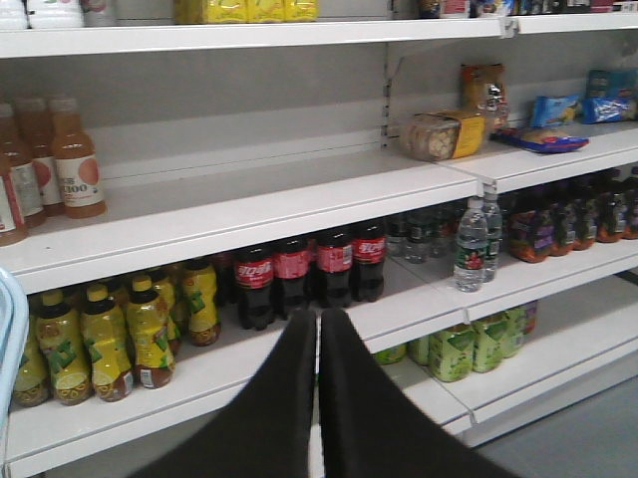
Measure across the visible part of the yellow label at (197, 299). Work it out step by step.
True size: about 5.1 cm
Opposite edges: (187, 300), (214, 299)
Apparent size = sqrt((214 - 187)^2 + (300 - 299)^2) = 27 px
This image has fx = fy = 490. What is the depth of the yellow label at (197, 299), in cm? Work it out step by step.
Depth = focal length * true size / apparent size = 490 * 5.1 / 27 = 92.6 cm
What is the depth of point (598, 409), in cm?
137.5
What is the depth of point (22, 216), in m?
0.758
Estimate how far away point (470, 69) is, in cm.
127.6
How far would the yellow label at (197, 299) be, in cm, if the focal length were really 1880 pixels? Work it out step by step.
Depth = focal length * true size / apparent size = 1880 * 5.1 / 27 = 355.1 cm
